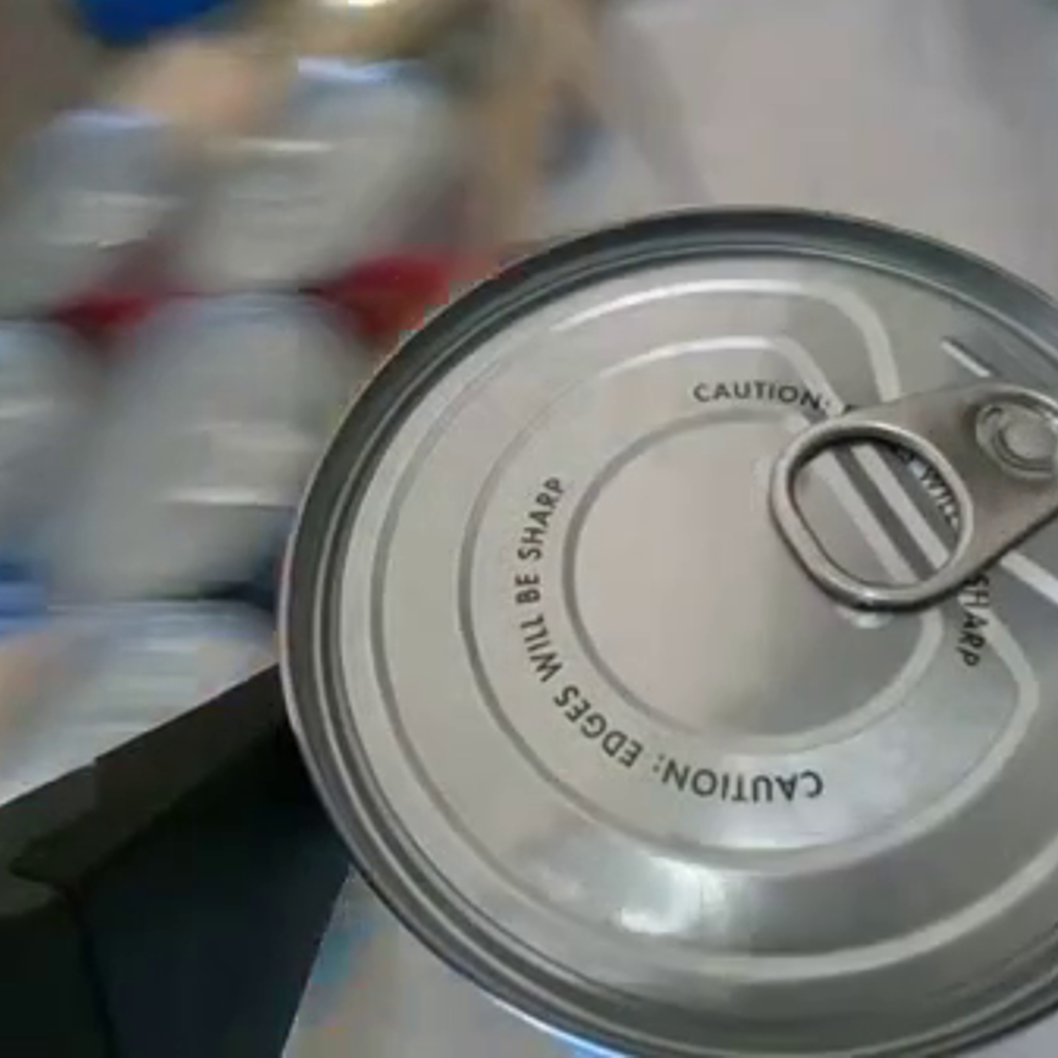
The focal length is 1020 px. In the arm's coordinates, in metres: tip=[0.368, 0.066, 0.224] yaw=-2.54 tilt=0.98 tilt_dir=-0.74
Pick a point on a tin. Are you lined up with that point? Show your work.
Tin: at (770, 629)
Going straight down, the gripper lands at: (753, 680)
Offset right in the picture ≈ 0.008 m
Offset up in the picture ≈ -0.008 m, ignoring height (the point only appears above the landing spot because of the viewpoint)
Picture right, in the arm's axes = (cos(yaw), sin(yaw)) = (cos(-2.54), sin(-2.54)) = (-0.824, -0.566)
Picture up, in the arm's axes = (-sin(yaw), cos(yaw)) = (0.566, -0.824)
Move = offset right × picture right + offset up × picture up = 0.008 × (-0.824, -0.566) + (-0.008) × (0.566, -0.824) = (-0.011, 0.002) m
New position = tip + move = (0.368, 0.066) + (-0.011, 0.002) = (0.357, 0.068) m
Distance to move = √((-0.011)² + 0.002²) = 0.011 m
Lined up (within 0.02 m)? 0.011 < 0.02, so yes
